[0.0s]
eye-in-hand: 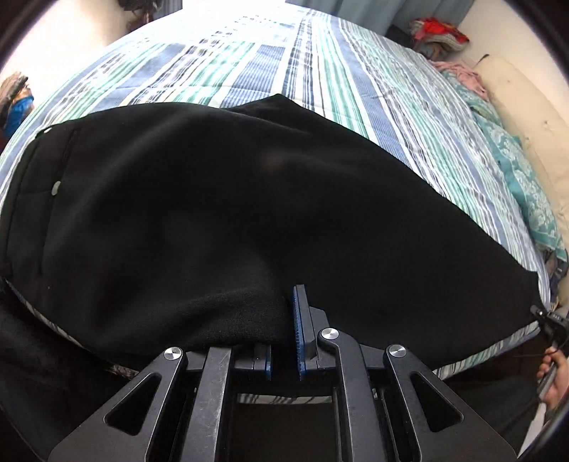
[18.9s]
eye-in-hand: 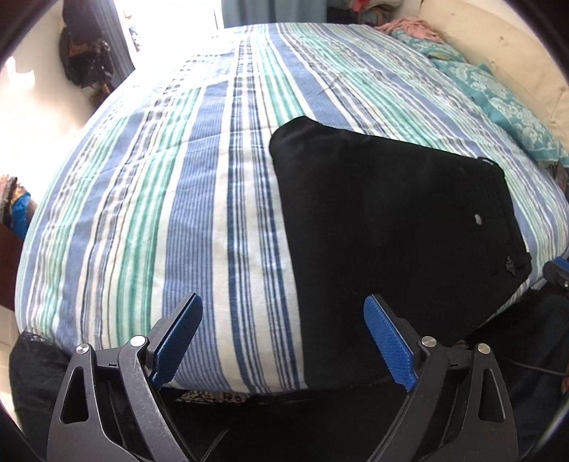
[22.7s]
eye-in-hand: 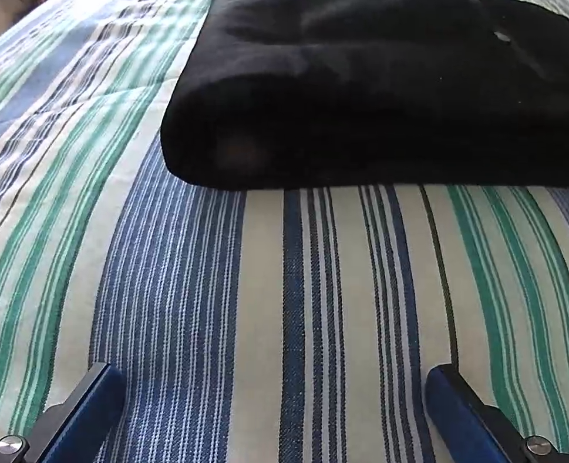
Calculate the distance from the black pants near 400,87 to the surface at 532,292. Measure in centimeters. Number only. 9.7
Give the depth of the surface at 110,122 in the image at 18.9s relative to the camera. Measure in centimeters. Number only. 39.9
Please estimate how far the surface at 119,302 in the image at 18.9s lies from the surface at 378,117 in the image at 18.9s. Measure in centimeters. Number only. 48.2
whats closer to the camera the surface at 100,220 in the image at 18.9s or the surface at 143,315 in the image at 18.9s surface at 143,315 in the image at 18.9s
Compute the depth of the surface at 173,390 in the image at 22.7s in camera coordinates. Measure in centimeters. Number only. 10.1
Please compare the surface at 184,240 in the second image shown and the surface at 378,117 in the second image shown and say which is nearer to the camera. surface at 184,240 in the second image shown
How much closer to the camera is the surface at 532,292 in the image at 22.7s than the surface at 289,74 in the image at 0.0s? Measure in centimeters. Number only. 17.1
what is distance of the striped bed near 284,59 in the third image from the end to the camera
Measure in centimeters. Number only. 31.9
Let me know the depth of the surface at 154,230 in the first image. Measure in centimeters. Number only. 12.2
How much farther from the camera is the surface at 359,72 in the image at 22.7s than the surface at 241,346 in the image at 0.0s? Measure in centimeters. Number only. 5.9
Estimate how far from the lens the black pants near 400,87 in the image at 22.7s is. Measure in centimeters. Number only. 13.1
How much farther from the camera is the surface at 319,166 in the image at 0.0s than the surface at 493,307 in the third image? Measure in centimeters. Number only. 4.7
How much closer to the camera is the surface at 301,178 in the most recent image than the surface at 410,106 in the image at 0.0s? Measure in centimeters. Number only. 24.8
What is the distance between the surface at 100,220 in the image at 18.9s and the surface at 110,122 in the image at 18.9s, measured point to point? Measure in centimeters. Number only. 37.9
